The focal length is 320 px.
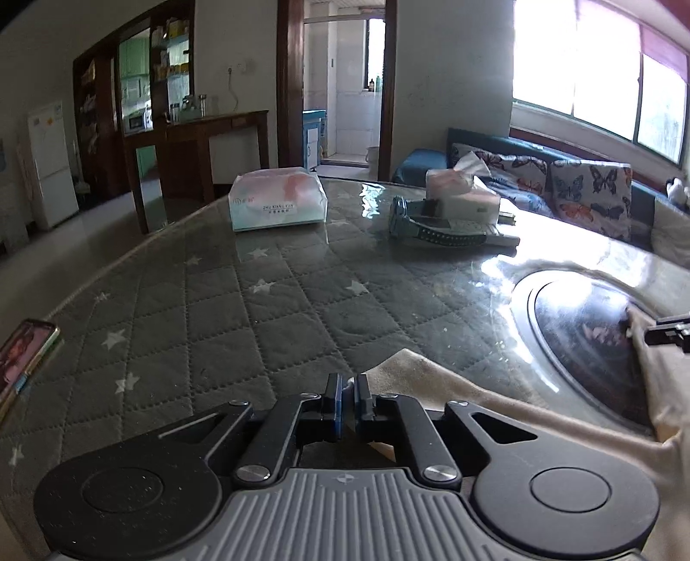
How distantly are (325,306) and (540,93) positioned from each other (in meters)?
3.006

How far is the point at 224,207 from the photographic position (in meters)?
0.477

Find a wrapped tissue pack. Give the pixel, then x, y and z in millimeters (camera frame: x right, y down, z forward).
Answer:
(276, 203), at (-90, -128, 390)

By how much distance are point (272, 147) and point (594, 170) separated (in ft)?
7.609

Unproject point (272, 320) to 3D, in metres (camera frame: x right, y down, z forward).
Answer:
(-0.061, 0.014, 0.260)

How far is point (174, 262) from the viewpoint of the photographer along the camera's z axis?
33.9 cm

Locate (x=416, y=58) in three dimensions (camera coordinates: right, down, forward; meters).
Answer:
(0.450, -1.602, 1.612)

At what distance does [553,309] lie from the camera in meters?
0.287

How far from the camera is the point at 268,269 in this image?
1.065ft

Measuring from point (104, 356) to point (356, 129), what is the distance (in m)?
4.541

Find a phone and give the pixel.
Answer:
(26, 358)

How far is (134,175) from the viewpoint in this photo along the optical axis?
1872mm

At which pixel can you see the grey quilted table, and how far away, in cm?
(216,311), 26.8 cm

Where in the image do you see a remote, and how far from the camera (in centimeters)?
[431,231], 36.7 centimeters

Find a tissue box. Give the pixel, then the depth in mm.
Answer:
(462,199), 405 mm

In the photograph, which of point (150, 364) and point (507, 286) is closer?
point (150, 364)

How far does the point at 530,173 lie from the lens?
1590 mm

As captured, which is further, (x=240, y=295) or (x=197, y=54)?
(x=197, y=54)

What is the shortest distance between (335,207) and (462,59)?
1.927 meters

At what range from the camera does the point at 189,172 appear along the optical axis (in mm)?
2576

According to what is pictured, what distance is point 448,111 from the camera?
5.772 feet

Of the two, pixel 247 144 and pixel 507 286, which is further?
pixel 247 144
